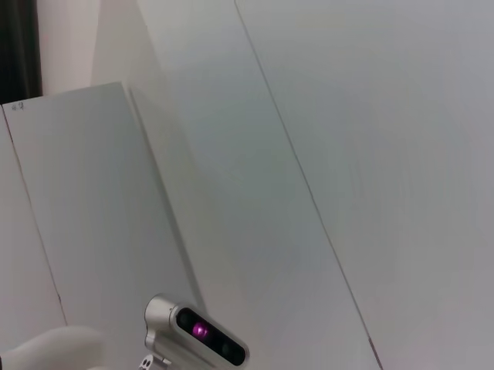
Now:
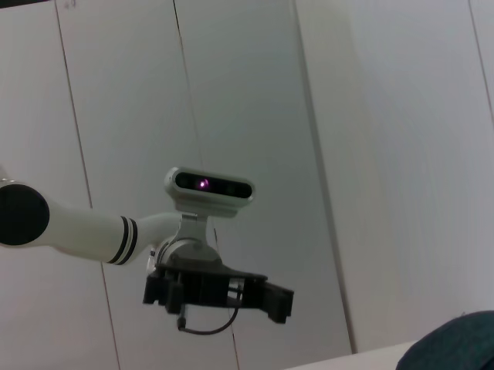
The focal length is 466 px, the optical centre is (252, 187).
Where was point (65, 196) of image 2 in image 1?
out of view
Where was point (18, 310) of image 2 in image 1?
out of view
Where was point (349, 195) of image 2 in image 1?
[221, 303]
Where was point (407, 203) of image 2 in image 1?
[271, 310]
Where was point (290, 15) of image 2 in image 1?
[137, 128]
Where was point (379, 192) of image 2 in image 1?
[246, 299]
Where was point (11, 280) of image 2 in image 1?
out of view
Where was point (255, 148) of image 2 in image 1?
[117, 268]
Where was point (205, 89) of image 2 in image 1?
[53, 214]
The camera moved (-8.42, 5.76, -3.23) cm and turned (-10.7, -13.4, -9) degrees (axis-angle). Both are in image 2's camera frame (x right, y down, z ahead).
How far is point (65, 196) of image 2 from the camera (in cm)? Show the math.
Match in image 1: out of view, so can't triangulate
Depth by eye ≈ 145.8 cm
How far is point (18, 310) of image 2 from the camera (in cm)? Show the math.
Match in image 1: out of view, so can't triangulate
Depth by eye ≈ 145.3 cm
